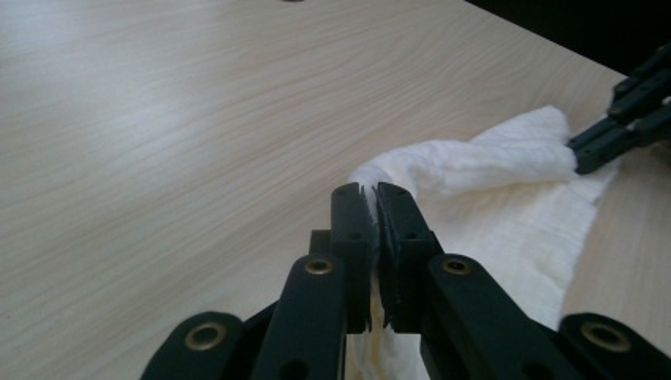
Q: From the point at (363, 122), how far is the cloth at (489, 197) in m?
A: Taking depth into account, the point at (363, 122) and the cloth at (489, 197) are 0.105 m apart.
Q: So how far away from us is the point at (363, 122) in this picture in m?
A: The point at (363, 122) has a depth from the camera of 0.263 m.
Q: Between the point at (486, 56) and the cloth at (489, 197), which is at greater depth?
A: Comparing the cloth at (489, 197) and the point at (486, 56), the more distant object is the point at (486, 56).
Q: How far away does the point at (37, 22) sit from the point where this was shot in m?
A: From the viewpoint of this photo, the point at (37, 22) is 0.267 m away.
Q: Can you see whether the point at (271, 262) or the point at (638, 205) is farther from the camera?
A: Ranking the point at (271, 262) and the point at (638, 205) by depth, the farther comes out as the point at (638, 205).
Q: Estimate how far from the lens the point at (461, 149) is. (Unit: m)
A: The point at (461, 149) sits 0.205 m from the camera.
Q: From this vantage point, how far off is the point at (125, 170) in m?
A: The point at (125, 170) has a depth from the camera of 0.192 m.
